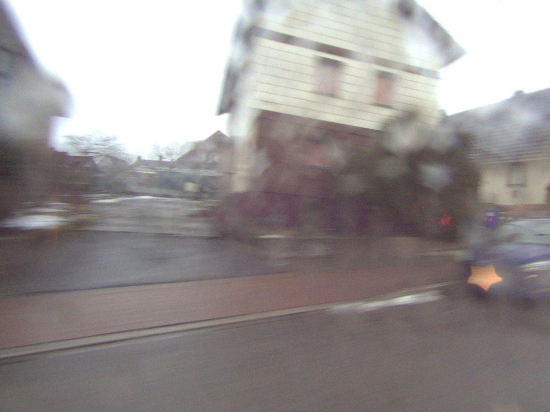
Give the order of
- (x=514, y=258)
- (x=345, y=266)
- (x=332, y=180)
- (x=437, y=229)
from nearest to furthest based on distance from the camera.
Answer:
(x=514, y=258) → (x=345, y=266) → (x=332, y=180) → (x=437, y=229)

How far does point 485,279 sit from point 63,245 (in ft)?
27.7

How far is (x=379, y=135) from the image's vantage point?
10134 millimetres

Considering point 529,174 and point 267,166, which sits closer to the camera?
point 267,166

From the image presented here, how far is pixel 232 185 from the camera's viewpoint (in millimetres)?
14189

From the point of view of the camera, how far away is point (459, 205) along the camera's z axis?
10018 mm

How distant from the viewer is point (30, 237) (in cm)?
671

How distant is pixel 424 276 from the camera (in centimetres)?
687

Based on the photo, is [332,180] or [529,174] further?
[529,174]

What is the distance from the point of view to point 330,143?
9.44 meters

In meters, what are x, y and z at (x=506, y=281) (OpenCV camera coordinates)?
(3.75, 1.18, 5.21)

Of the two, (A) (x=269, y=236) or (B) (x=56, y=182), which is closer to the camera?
(A) (x=269, y=236)

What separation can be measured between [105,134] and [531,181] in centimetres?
2639

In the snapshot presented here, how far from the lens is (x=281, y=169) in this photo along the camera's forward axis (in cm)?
1058

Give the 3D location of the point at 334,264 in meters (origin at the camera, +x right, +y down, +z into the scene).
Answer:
(1.39, 1.32, 7.77)

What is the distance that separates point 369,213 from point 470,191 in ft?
12.3

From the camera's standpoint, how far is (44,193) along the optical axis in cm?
728

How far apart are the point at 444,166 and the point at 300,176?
433cm

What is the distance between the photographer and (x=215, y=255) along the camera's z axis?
7.78m

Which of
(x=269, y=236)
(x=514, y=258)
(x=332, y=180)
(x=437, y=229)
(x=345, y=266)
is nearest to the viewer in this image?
(x=514, y=258)

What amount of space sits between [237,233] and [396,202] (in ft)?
14.8

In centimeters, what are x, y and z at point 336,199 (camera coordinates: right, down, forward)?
(179, -19, 971)

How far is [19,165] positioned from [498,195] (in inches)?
828
